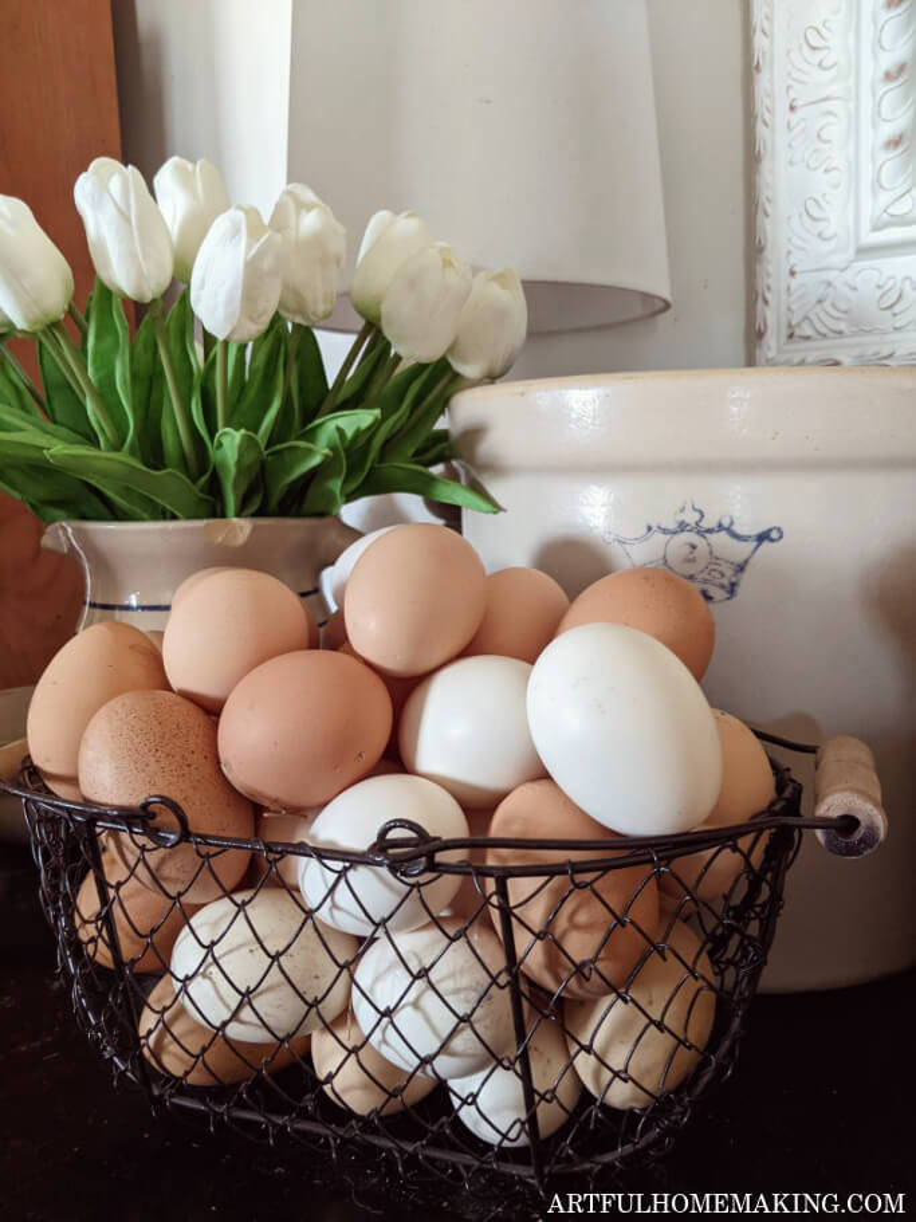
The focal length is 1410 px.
Can you estimate how wide the large white egg at x=624, y=729 actually is?
about 4.6 cm
Can you estimate how wide the cream colored egg at x=262, y=967 actually is?
about 4.5 cm
Can you estimate how wide the brown egg at x=569, y=907 actually is?
about 4.6 cm
